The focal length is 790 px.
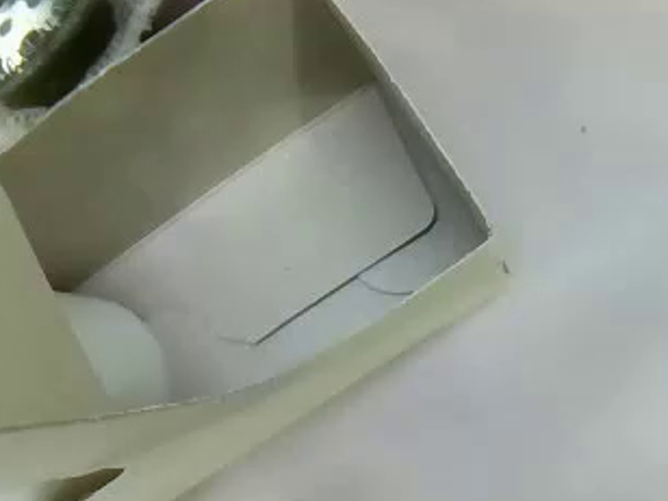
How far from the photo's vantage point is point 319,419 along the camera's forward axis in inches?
9.73

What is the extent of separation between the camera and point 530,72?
0.823 feet

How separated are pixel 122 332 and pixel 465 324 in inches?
4.34

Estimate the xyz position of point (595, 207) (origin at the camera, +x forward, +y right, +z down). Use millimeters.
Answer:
(237, 81, -15)

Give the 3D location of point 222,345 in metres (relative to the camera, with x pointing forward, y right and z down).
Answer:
(0.260, -0.038, 0.031)

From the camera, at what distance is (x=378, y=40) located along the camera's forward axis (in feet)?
0.877

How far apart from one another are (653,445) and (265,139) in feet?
0.521

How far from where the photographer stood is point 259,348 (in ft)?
0.843

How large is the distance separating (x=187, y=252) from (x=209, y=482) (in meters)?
0.078

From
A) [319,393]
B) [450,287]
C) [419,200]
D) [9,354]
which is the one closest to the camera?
[9,354]

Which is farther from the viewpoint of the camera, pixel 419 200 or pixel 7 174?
pixel 419 200

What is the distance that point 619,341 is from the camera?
0.745ft

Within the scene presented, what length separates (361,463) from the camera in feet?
0.791

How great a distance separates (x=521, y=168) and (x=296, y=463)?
0.119 metres

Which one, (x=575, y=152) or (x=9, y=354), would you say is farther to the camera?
(x=575, y=152)

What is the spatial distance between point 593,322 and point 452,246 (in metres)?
0.050

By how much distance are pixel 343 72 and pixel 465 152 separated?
47mm

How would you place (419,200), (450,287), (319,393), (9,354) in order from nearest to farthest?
(9,354), (450,287), (319,393), (419,200)

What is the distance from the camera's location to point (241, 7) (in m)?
0.208

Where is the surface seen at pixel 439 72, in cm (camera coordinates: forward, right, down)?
(25.9, 3.4, -6.0)

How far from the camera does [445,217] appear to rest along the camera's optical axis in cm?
24.8

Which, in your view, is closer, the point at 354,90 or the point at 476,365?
the point at 476,365

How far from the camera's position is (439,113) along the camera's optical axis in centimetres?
25.6
